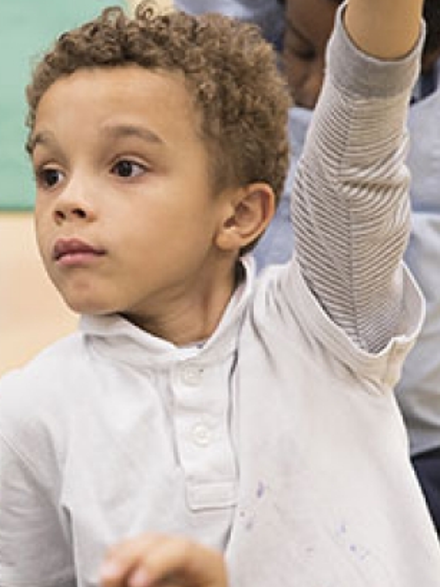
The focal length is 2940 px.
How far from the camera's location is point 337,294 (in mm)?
2156

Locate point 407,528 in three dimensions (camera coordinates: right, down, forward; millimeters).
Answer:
(138, 173, 2178)

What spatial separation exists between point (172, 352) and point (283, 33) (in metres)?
0.92

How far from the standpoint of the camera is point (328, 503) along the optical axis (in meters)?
2.16

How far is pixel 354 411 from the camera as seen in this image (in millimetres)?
2179

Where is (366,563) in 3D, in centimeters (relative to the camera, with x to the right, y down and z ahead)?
(11, 20, 215)

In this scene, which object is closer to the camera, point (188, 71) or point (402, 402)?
point (188, 71)

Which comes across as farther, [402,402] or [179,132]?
[402,402]

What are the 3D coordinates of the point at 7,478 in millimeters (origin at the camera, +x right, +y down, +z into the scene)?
(-158, 137, 2191)

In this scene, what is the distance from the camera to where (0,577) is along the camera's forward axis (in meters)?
2.25

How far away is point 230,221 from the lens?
223 centimetres

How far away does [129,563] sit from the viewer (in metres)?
1.54

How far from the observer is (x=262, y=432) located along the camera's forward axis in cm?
213

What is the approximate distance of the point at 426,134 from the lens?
287cm

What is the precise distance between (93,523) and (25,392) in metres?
0.13

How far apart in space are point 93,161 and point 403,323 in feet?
0.86

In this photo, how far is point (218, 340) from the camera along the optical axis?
2164mm

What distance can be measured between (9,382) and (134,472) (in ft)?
0.49

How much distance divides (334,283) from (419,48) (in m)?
0.19

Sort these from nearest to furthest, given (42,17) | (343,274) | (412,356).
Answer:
(343,274)
(412,356)
(42,17)

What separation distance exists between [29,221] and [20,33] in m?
1.55

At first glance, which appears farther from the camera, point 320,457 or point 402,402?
point 402,402

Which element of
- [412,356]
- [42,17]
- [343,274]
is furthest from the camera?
[42,17]
